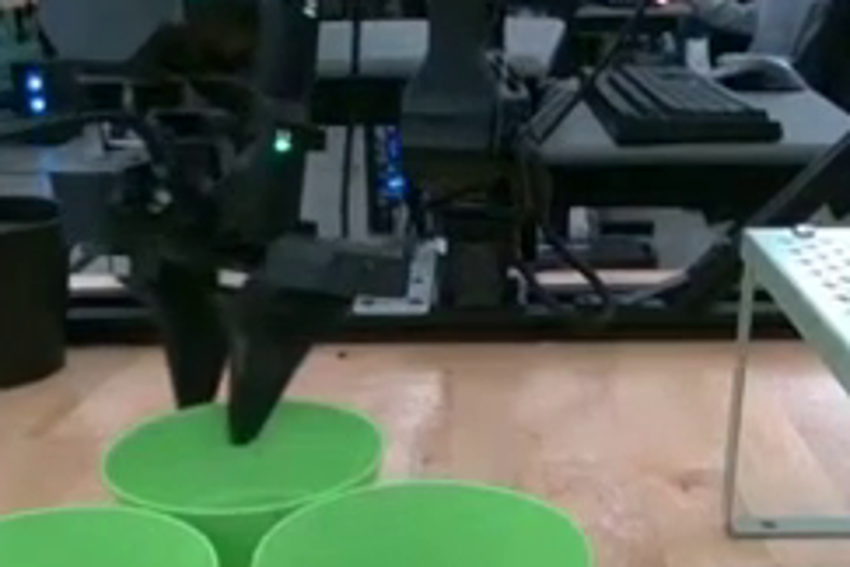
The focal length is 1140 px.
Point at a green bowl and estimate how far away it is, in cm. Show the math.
Location: (452, 554)
Edges: (260, 550), (592, 561)
Span in pixels = sqrt((592 - 260)**2 + (561 - 550)**2) = 332 px
Actual span ~ 12.2 cm
Depth = focal length * actual span / span in pixels = 1140 * 12.2 / 332 = 41.9 cm
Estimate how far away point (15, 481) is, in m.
0.582
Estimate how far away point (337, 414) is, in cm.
52.4
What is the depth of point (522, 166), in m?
0.722
